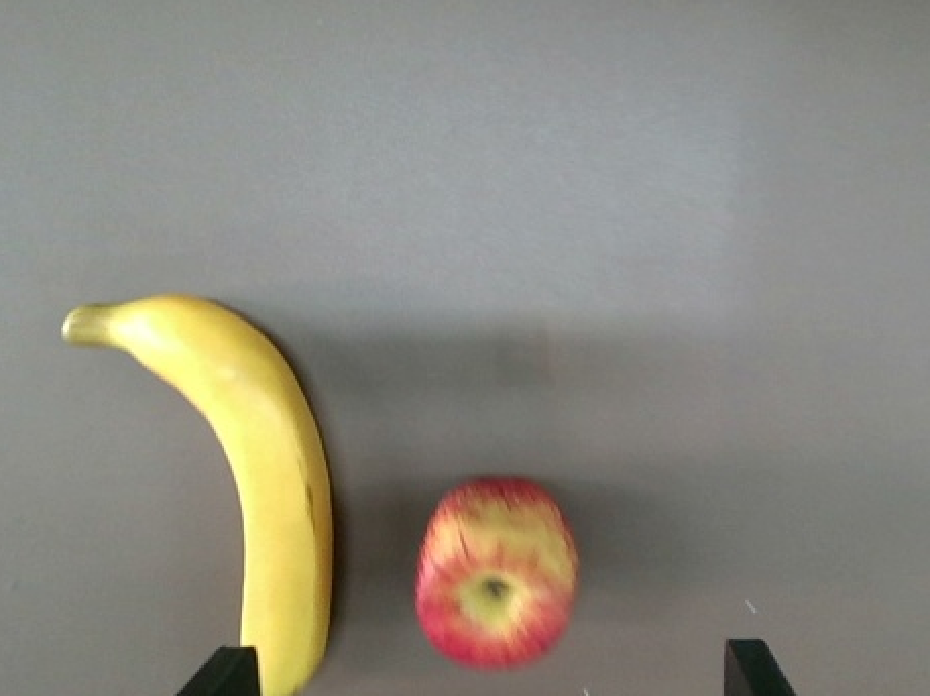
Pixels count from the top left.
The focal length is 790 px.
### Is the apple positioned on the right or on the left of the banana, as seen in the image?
right

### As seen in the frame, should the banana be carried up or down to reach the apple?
down

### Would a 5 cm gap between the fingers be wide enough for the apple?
no

